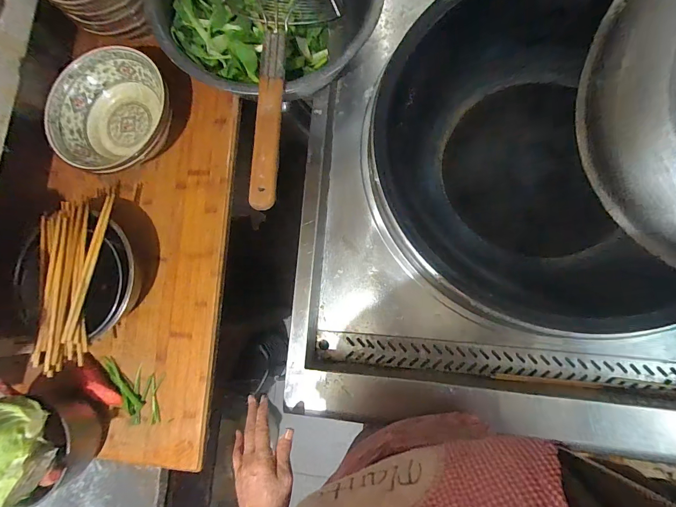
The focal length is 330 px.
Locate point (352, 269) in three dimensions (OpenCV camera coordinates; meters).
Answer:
(0.029, 0.032, 0.635)

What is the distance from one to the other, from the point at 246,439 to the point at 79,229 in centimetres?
43.8

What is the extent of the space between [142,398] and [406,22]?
0.894 m

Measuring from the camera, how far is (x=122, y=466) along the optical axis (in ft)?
1.942

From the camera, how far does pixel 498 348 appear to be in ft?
1.919

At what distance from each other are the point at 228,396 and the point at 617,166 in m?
1.009

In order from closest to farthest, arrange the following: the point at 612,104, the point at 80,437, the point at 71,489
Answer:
the point at 612,104 → the point at 80,437 → the point at 71,489

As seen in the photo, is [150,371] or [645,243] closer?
[645,243]

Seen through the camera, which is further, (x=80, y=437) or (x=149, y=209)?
(x=149, y=209)

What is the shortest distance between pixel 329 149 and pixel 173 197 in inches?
12.50

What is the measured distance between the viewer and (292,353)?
565 mm

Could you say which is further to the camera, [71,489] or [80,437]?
[71,489]

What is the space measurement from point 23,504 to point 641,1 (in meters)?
1.125

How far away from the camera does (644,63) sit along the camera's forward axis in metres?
0.424

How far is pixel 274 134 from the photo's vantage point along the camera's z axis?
1.530ft

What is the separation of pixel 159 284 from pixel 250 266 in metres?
0.425

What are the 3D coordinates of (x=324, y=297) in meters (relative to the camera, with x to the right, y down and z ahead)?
(-0.027, 0.086, 0.637)

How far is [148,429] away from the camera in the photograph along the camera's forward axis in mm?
567

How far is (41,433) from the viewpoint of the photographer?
1.540ft

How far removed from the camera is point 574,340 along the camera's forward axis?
568 millimetres

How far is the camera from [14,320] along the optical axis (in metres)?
0.578

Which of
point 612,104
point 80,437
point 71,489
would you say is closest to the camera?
point 612,104

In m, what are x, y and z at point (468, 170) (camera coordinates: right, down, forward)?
(0.356, -0.226, 0.895)
